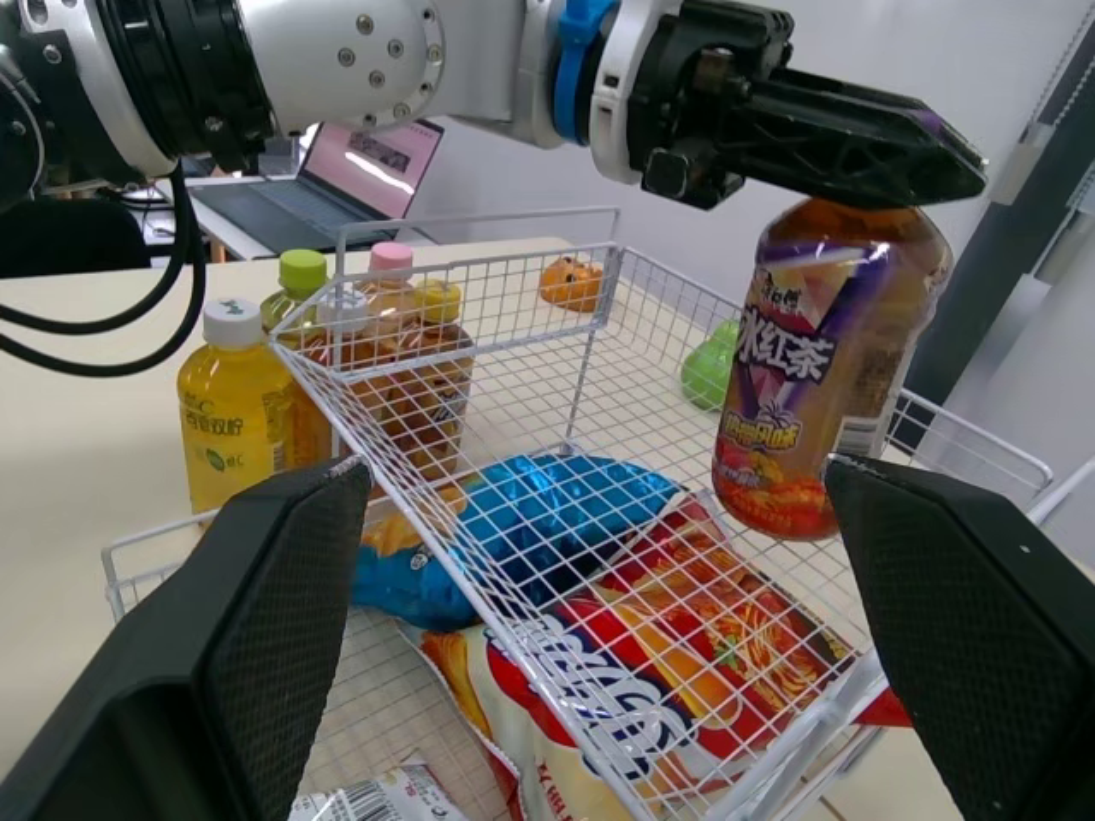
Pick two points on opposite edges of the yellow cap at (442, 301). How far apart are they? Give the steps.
Actual size ≈ 2.8 cm
Edge pixels: (416, 301), (461, 301)
Size in the image = 461 − 416 = 45 px
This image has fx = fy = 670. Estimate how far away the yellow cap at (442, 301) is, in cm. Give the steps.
Distance = focal length × actual size / size in the image = 670 × 2.8 / 45 = 41.7 cm
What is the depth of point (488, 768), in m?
0.32
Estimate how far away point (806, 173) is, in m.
0.19
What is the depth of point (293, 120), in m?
0.23
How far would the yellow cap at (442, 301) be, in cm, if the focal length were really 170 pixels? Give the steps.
Distance = focal length × actual size / size in the image = 170 × 2.8 / 45 = 10.6 cm
